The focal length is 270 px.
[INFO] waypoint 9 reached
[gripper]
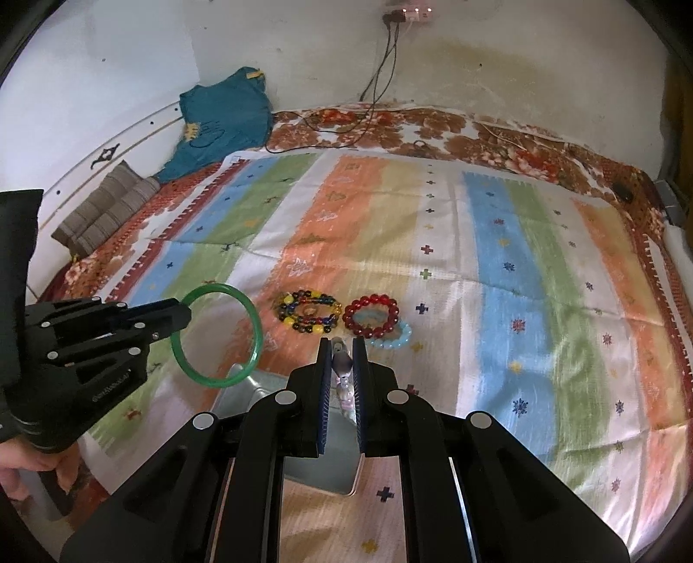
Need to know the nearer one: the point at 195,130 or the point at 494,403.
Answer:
point at 494,403
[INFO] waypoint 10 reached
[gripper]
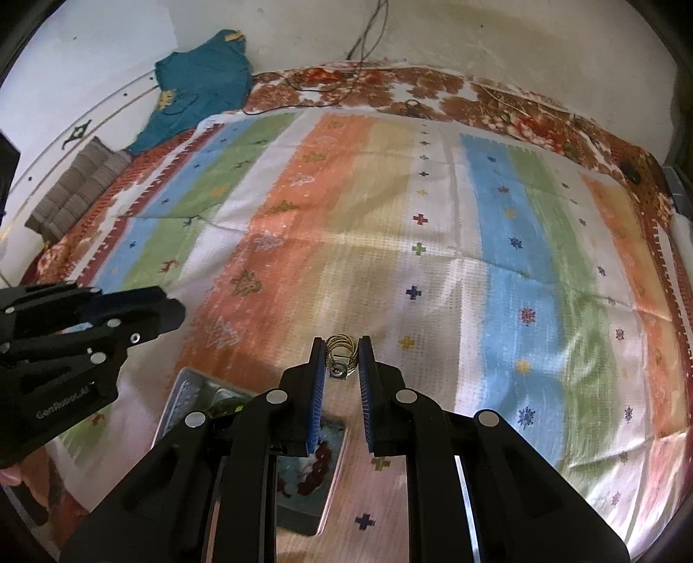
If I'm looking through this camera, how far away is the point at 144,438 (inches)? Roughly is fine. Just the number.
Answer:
7
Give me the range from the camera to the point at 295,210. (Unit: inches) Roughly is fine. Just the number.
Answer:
14
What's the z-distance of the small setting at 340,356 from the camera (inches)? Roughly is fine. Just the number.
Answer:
5
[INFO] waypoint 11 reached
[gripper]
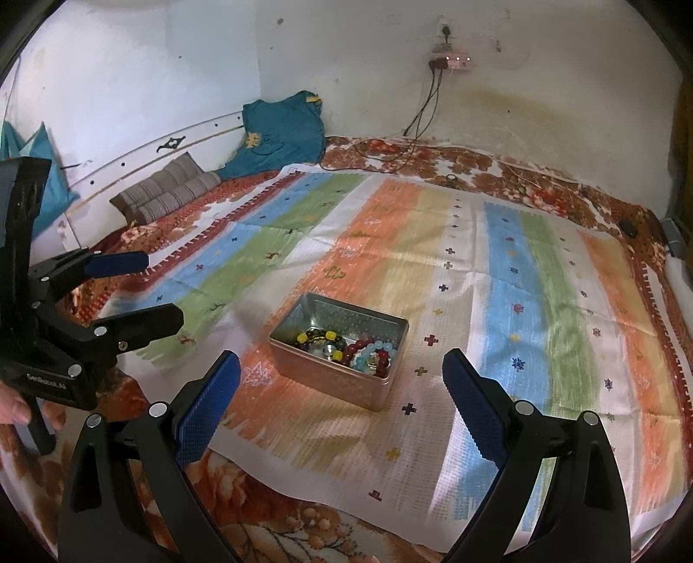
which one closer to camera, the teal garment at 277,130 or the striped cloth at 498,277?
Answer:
striped cloth
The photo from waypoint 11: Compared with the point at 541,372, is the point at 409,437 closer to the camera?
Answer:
yes
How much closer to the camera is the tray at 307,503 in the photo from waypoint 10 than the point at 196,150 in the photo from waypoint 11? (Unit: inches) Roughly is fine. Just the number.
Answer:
30
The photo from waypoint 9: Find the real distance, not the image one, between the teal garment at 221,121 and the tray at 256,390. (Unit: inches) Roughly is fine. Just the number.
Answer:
37
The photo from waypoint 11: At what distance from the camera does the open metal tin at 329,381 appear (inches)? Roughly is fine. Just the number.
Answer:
11
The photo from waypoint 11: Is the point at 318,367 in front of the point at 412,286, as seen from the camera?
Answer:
yes
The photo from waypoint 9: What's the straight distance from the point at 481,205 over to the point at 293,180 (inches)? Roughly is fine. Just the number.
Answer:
17
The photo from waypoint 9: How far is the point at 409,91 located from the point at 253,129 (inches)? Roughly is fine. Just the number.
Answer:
23
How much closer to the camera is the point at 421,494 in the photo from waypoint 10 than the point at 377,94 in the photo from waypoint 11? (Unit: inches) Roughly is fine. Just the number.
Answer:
35
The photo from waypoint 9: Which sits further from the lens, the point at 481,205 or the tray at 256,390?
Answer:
point at 481,205
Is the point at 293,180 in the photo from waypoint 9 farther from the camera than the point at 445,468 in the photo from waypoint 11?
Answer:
yes
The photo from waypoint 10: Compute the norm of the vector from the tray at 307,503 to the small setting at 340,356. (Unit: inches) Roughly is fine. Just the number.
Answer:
6
